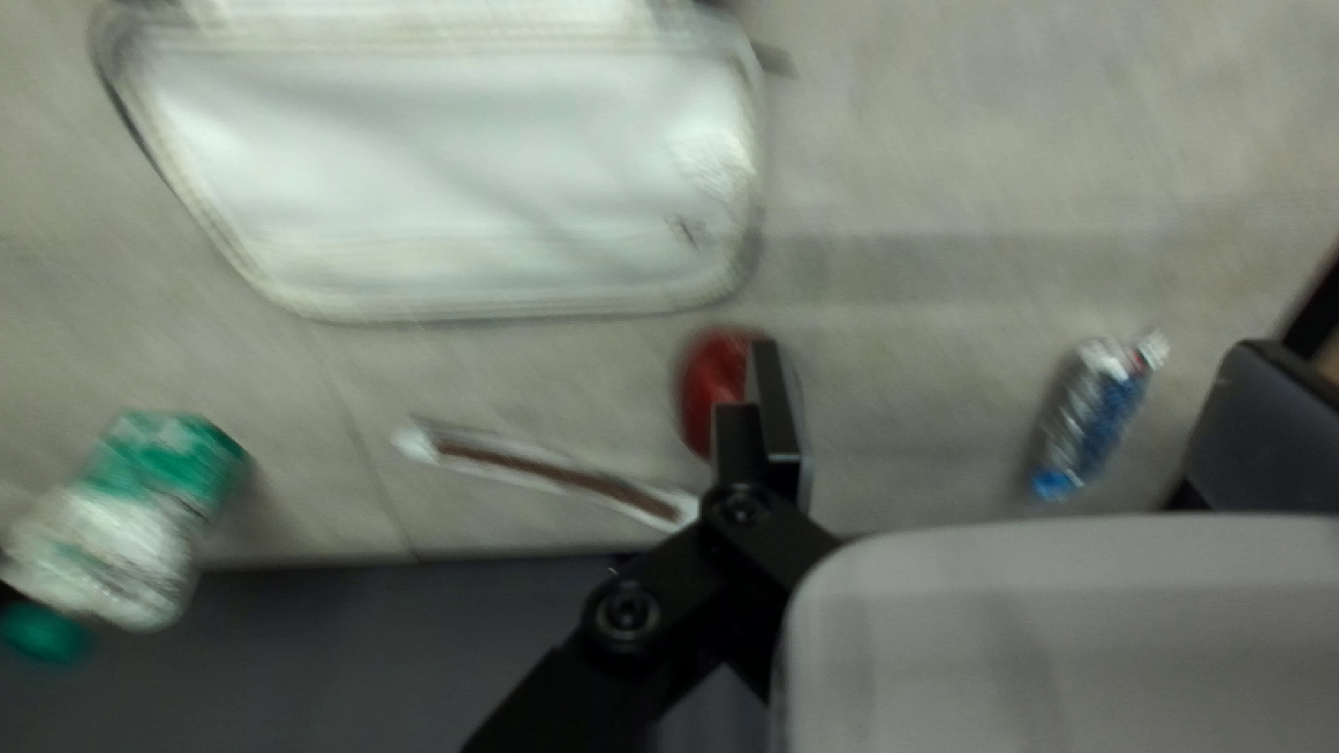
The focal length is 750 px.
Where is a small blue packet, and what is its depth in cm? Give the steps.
Location: (1095, 413)
Edge pixels: (1059, 394), (1125, 428)
Span in the image = √((1125 − 1059)² + (428 − 394)²) = 74 px
Real span ≈ 4.7 cm
Depth = focal length × real span / span in the image = 750 × 4.7 / 74 = 47.6 cm
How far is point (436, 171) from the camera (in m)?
0.344
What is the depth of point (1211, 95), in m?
0.360
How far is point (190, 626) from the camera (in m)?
0.629
